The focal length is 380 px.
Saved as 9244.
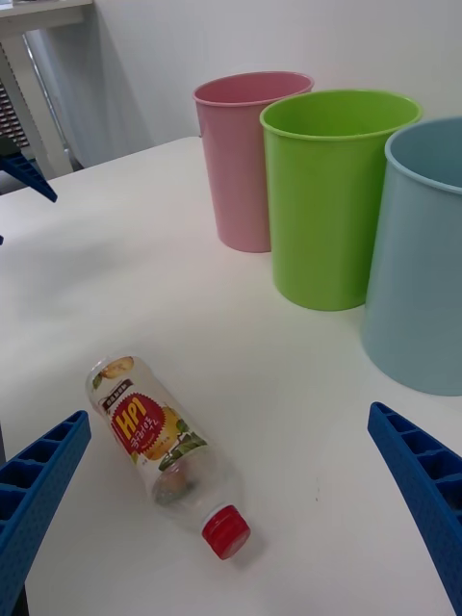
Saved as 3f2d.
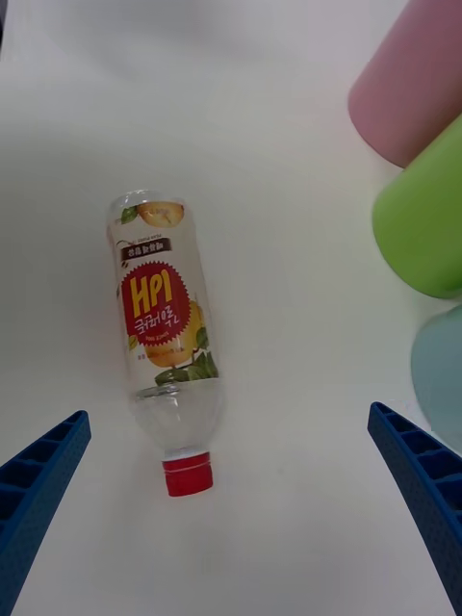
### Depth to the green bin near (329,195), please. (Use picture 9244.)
0.394 m

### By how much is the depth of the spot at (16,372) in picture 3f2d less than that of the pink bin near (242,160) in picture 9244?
0.247 m

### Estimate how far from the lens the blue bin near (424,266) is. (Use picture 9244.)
0.307 m

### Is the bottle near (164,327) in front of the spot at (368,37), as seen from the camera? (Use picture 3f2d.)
Yes

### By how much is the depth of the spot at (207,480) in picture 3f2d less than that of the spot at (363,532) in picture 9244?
0.059 m

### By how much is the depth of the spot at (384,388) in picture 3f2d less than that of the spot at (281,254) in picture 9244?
0.131 m

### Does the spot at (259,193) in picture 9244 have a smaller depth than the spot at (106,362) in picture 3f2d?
No

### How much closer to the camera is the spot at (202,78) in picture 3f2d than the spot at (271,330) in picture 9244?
0.070 m

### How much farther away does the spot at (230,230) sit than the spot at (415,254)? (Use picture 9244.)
0.297 m

